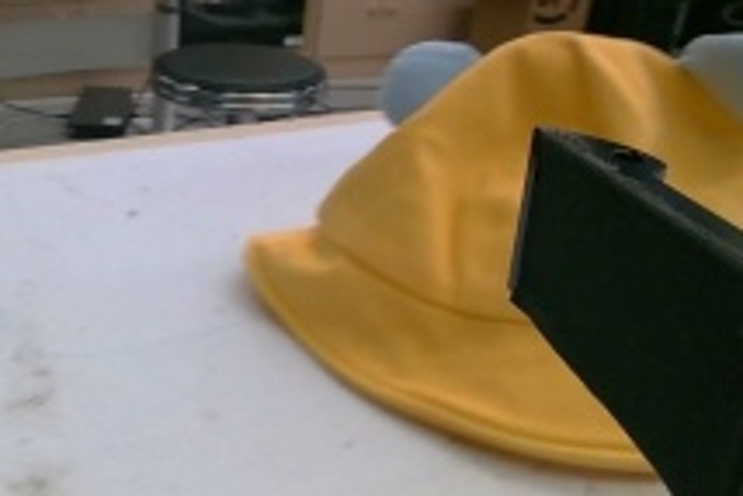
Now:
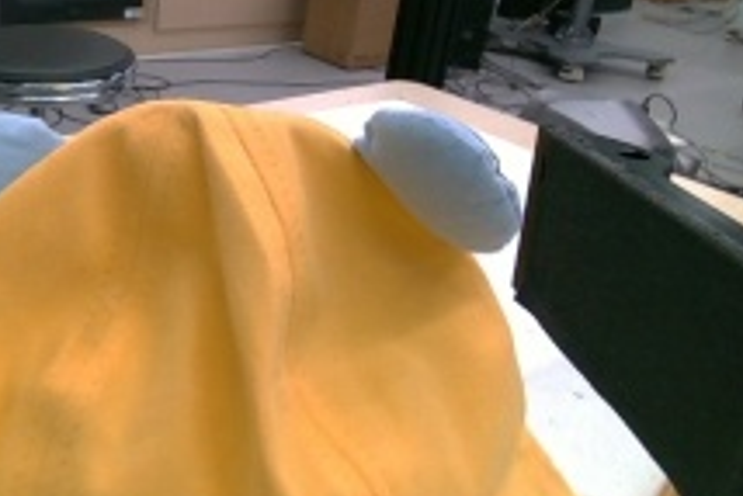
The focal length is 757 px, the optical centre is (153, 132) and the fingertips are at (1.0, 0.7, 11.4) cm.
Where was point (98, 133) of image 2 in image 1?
[507, 51]
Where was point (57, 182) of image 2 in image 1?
[480, 85]
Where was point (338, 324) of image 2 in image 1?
[674, 173]
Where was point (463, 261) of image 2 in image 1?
out of view
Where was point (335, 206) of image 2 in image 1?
[666, 102]
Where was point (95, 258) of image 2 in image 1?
[506, 133]
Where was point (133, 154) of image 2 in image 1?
[532, 65]
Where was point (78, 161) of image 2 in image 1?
[493, 70]
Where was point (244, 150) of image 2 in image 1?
[610, 61]
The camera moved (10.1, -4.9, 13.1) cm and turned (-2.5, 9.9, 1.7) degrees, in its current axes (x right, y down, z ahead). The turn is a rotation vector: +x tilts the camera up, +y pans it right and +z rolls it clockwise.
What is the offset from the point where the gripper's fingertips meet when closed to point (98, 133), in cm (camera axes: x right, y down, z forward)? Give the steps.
Match in image 1: (507, 51)
Lens distortion: small
Without the rotation = (507, 51) rotated by (2.5, -9.9, -1.7) degrees = (357, 15)
Parallax in x = 357 - 98 = 259 px
Pixels from centre = 357 - 153 = 204 px
Depth = (focal length * move right - pixels from centre * move ahead) / parallax = (757 * 10.1 - 204 * 13.1) / 259 = (7645.7 - 2672.4) / 259 = 4973.3 / 259 = 19.2 cm
Right of the camera = (x - centre x) * depth / focal length = (98 - 153) * 19.2 / 757 = -1.4 cm
Down from the camera = (y - centre y) * depth / focal length = (133 - 132) * 19.2 / 757 = 0.0 cm
From the fingertips = (right, down, depth) - fingertips = (-1.4, 0.0, 19.2) - (1.0, 0.7, 11.4) = (-2.4, -0.7, 7.8) cm
Is that point where the fingertips would close? no
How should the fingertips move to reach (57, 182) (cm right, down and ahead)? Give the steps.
Match in image 1: (480, 85)
Lens distortion: small
Without the rotation = (480, 85) rotated by (2.5, -9.9, -1.7) degrees = (333, 48)
Parallax in x = 333 - 57 = 276 px
Pixels from centre = 333 - 153 = 180 px
Depth = (focal length * move right - pixels from centre * move ahead) / parallax = (757 * 10.1 - 180 * 13.1) / 276 = (7645.7 - 2358) / 276 = 5287.7 / 276 = 19.2 cm
Right of the camera = (x - centre x) * depth / focal length = (57 - 153) * 19.2 / 757 = -2.4 cm
Down from the camera = (y - centre y) * depth / focal length = (182 - 132) * 19.2 / 757 = 1.3 cm
From the fingertips = (right, down, depth) - fingertips = (-2.4, 1.3, 19.2) - (1.0, 0.7, 11.4) = (-3.4, 0.6, 7.8) cm
Is that point where the fingertips would close? no
